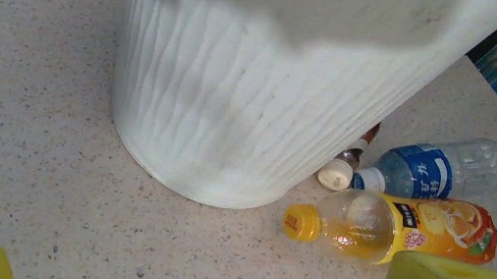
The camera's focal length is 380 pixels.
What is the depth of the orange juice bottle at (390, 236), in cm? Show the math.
Physical size ≈ 5.5 cm
Opposite edges: (388, 261), (394, 197)
Apparent size = √((394 − 388)² + (261 − 197)²) = 64 px
Depth = focal length × physical size ÷ apparent size = 380 × 5.5 ÷ 64 = 32.7 cm
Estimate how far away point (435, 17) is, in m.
0.173
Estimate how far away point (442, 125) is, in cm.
54.9
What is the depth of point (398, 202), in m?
0.330
